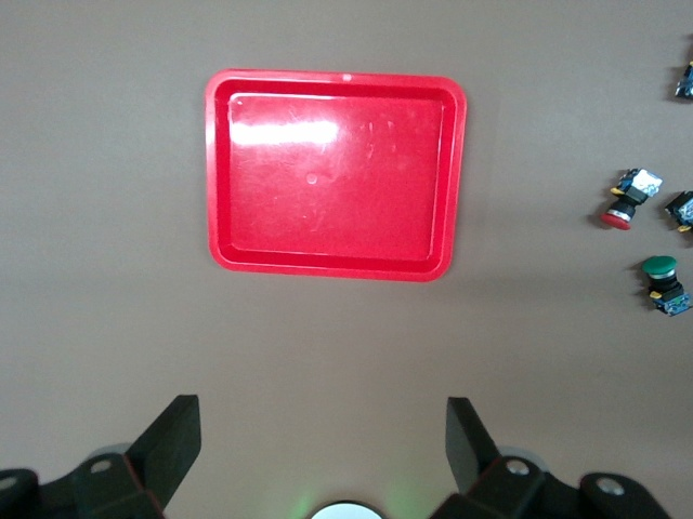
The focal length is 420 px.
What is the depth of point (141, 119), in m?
0.572
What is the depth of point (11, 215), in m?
0.612
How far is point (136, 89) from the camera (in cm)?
56.3
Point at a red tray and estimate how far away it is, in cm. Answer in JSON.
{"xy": [332, 168], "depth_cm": 57.5}
